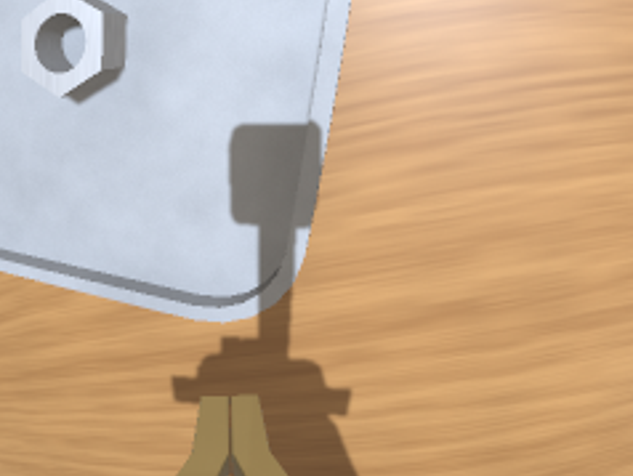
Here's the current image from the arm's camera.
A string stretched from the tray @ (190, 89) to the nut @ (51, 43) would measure 64 millimetres.
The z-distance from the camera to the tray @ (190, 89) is 174 millimetres.
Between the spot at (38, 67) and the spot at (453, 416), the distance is 255 millimetres.
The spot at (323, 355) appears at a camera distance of 220 millimetres.
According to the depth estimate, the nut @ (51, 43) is 160 millimetres from the camera.
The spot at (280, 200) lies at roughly 190 millimetres from the camera.
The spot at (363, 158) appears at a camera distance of 183 millimetres.
